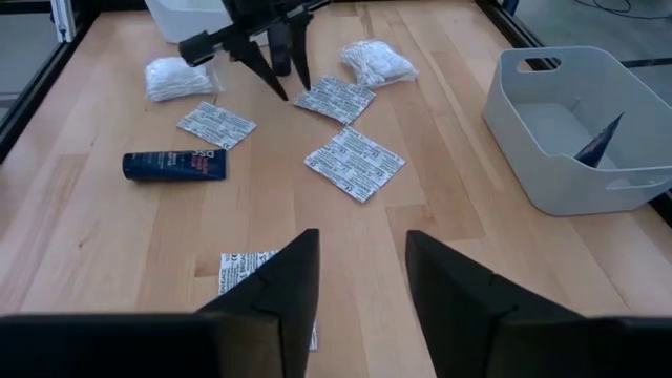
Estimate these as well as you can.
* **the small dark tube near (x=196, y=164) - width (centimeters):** 3.2
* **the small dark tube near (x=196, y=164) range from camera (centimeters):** 37.4
